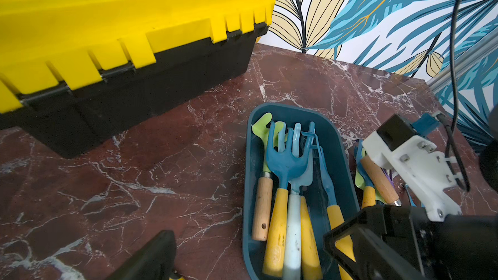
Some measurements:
The depth of the wooden handle at (263, 202) is 27.1 cm.
I need to move sideways to line up with the wooden handle at (263, 202), and the move is 0.1 cm left.
